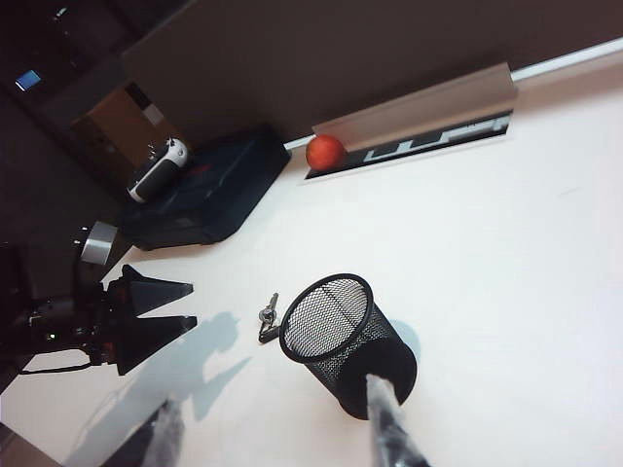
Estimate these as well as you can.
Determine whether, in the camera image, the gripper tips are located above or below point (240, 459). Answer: above
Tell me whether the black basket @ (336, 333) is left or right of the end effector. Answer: right
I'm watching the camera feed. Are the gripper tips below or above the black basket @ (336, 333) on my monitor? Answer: below
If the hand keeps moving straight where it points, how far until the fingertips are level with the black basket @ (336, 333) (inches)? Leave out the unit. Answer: 9.6
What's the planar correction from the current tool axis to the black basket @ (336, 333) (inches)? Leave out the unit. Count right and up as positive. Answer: 0.9, -8.6
